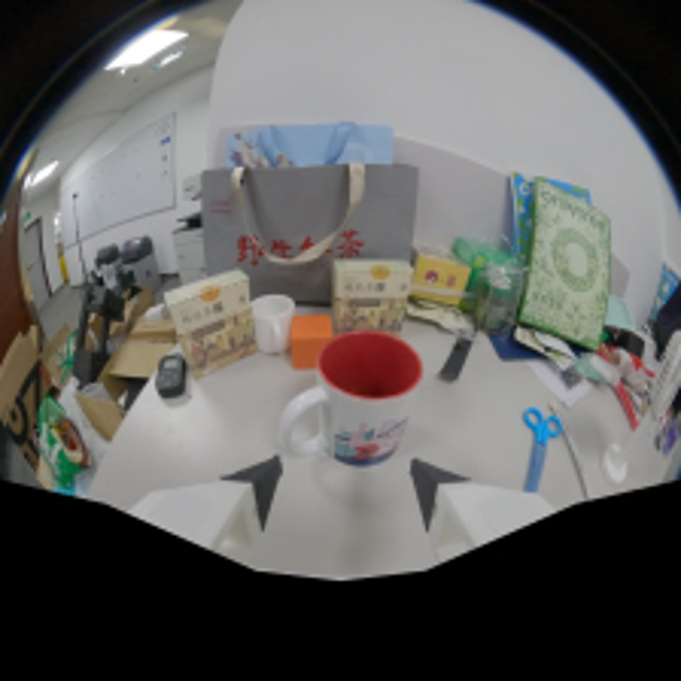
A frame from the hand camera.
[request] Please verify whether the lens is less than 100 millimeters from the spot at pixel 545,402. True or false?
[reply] false
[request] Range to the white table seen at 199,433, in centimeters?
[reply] In this image, the depth of the white table seen at 199,433 is roughly 23.8 centimeters.
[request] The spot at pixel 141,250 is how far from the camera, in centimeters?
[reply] The z-distance from the camera to the spot at pixel 141,250 is 212.0 centimeters.
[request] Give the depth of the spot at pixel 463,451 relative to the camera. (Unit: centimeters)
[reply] In this image, the depth of the spot at pixel 463,451 is roughly 23.0 centimeters.
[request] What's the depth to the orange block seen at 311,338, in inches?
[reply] The orange block seen at 311,338 sits 12.0 inches from the camera.
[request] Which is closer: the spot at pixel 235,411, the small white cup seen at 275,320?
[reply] Between the small white cup seen at 275,320 and the spot at pixel 235,411, the nearer to the camera turns out to be the spot at pixel 235,411.
